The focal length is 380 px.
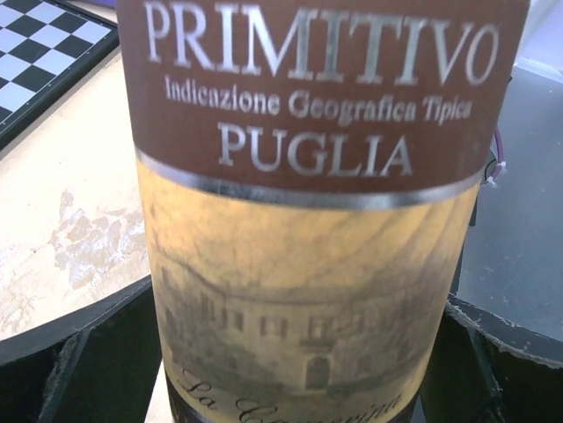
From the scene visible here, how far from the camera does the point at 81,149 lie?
46.3 centimetres

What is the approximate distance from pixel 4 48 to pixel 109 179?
234mm

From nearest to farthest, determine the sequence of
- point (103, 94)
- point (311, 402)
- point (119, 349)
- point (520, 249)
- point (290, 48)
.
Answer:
point (290, 48) < point (311, 402) < point (119, 349) < point (520, 249) < point (103, 94)

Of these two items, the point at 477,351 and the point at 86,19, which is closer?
the point at 477,351

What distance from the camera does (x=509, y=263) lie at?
44.1cm

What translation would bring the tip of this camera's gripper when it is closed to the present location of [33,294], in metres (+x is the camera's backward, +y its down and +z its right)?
(-0.227, 0.054, -0.239)

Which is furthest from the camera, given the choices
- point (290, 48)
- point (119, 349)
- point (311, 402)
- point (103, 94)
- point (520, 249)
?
point (103, 94)

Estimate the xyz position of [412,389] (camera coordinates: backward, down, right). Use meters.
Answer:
(-0.086, 0.042, 0.031)

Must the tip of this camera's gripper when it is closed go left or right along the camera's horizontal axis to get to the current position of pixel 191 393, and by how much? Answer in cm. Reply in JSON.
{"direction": "left", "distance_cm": 2.2}

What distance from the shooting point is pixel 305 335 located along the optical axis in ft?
0.212

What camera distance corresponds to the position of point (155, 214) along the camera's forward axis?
0.066m

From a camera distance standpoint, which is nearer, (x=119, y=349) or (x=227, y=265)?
(x=227, y=265)

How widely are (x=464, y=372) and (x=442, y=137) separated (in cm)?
6.2

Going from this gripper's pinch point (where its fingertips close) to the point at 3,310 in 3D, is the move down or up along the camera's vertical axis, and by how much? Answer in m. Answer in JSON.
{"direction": "down", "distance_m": 0.067}

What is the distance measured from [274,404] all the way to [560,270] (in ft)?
1.662

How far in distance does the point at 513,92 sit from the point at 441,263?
0.676 m

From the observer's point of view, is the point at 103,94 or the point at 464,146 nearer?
the point at 464,146

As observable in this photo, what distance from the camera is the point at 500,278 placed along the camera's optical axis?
1.406 feet

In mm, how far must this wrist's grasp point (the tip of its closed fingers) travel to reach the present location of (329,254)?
92

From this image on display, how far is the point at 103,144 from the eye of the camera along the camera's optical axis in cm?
47.0

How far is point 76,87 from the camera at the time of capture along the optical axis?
1.665 feet

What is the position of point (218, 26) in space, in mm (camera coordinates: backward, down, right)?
(-46, -22, -8)

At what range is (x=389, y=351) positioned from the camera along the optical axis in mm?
70

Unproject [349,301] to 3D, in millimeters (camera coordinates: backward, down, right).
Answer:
(-62, 15, 11)

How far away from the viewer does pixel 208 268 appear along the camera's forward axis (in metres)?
0.063

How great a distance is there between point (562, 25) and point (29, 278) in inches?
32.60

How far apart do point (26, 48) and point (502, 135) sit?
670mm
